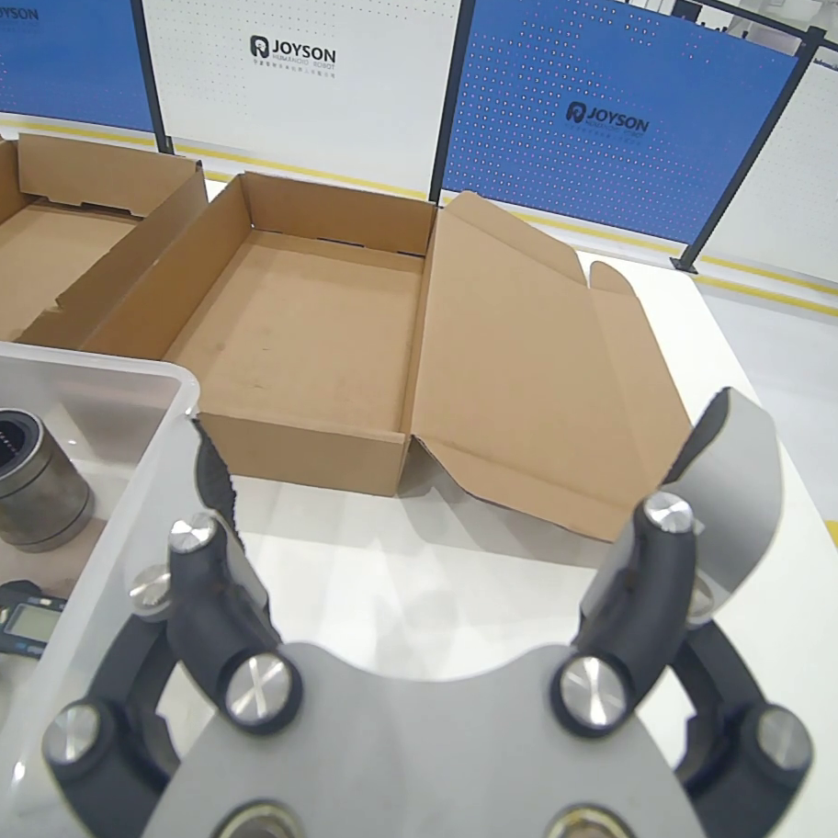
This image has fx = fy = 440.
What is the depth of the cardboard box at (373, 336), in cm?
37.7
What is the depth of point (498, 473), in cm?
27.0
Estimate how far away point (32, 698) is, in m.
0.130
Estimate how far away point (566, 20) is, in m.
1.768
